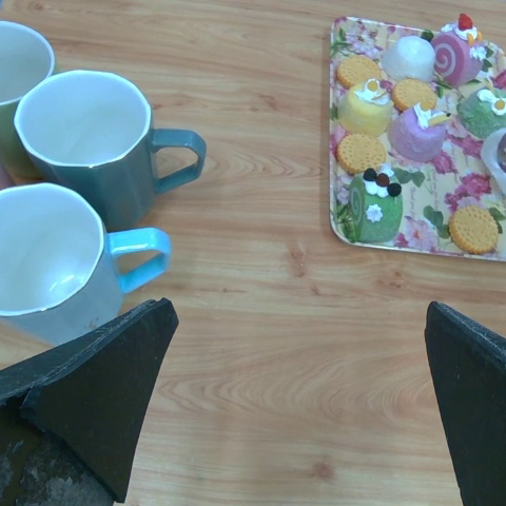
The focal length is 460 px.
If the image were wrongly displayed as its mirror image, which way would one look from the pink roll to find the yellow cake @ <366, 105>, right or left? Right
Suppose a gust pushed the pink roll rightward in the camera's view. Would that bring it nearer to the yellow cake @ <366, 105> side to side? No
